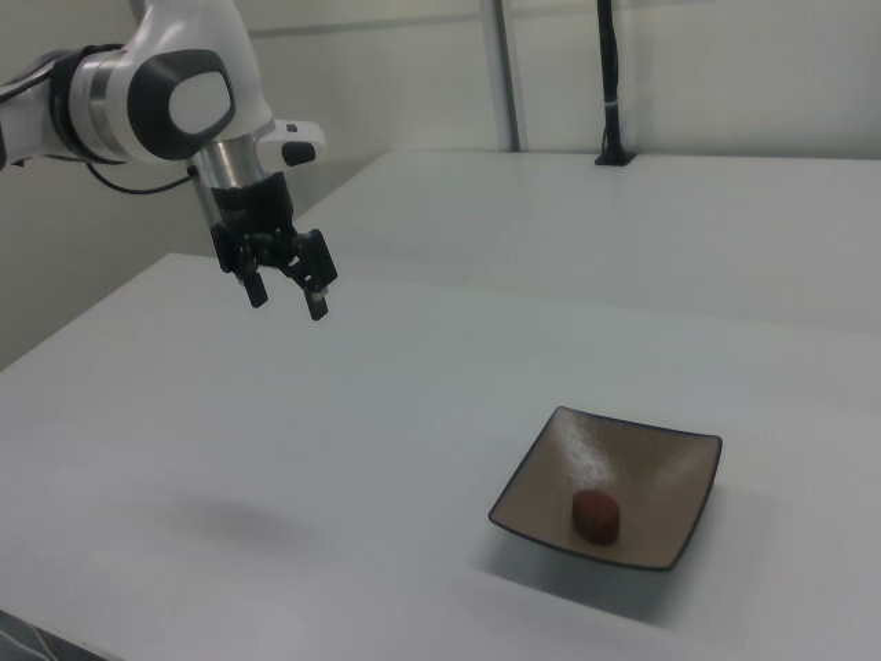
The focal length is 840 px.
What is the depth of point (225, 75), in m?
0.747
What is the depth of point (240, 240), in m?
0.905
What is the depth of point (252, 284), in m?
0.952
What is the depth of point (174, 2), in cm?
72.8
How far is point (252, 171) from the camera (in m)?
0.815
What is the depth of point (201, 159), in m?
0.810
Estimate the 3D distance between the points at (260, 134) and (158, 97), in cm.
13.2
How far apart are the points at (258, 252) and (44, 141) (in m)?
0.238
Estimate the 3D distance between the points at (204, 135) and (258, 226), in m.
0.136
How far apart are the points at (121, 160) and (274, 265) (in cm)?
20.2
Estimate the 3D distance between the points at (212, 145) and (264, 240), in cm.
12.3
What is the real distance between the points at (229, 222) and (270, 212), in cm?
4.5
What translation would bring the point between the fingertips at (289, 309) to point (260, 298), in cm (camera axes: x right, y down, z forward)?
-3.7, -1.3, 2.0
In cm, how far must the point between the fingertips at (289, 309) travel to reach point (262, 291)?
4.6
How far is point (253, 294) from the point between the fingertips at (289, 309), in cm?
4.7
